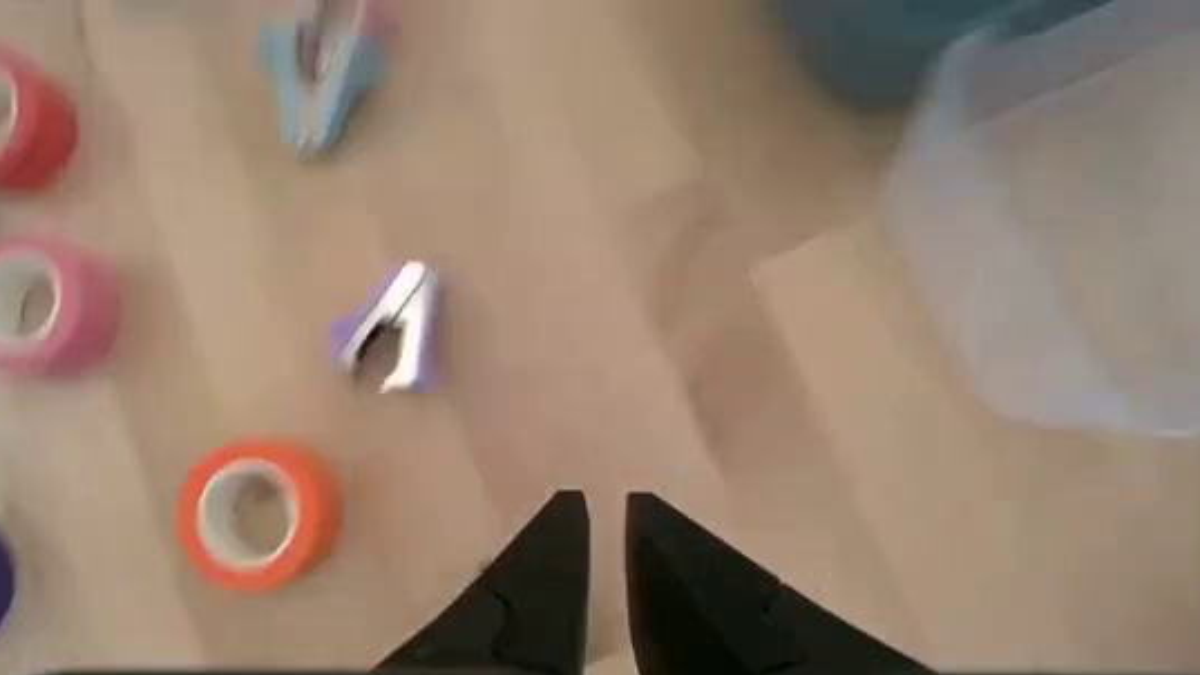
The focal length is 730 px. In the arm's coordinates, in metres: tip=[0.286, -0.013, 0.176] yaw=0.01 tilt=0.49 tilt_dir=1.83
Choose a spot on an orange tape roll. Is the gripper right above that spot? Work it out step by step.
Orange tape roll: pixel (249, 568)
Going straight down, the gripper lands at: (628, 496)
Offset right in the picture ≈ -0.150 m
Offset up in the picture ≈ -0.028 m
Picture right, in the arm's axes = (cos(yaw), sin(yaw)) = (cos(0.01), sin(0.01)) = (1.000, 0.010)
Picture up, in the arm's axes = (-sin(yaw), cos(yaw)) = (-0.010, 1.000)
Move = offset right × picture right + offset up × picture up = -0.150 × (1.000, 0.010) + (-0.028) × (-0.010, 1.000) = (-0.150, -0.030) m
Target = tip + move = (0.286, -0.013) + (-0.150, -0.030) = (0.136, -0.043) m
Distance to move = √((-0.150)² + (-0.030)²) = 0.153 m
Lined up (within 0.02 m)? 0.153 ≥ 0.02, so no
